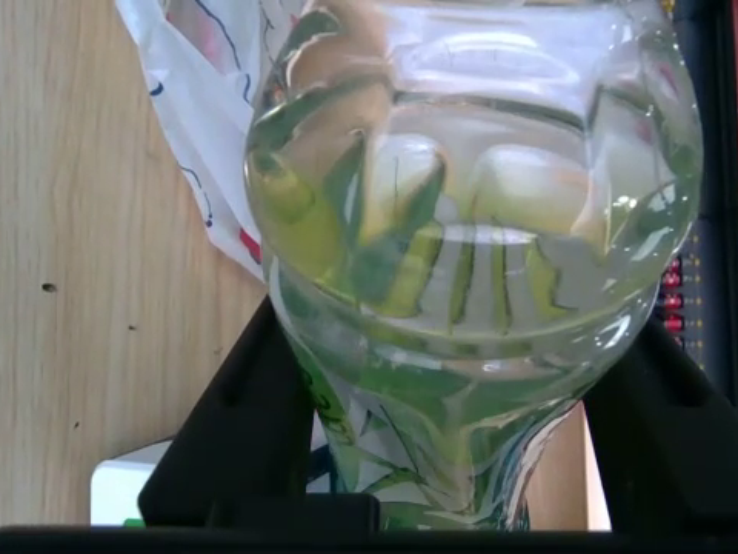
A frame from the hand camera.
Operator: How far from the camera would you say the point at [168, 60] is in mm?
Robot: ~176 millimeters.
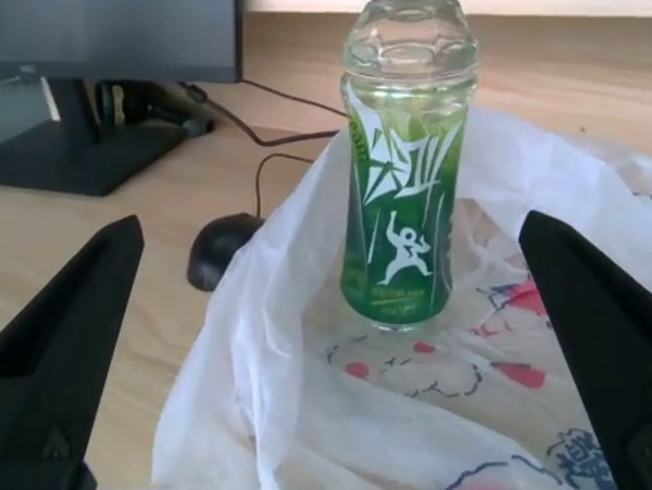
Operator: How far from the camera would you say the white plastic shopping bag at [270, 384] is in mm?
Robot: ~230 millimeters.
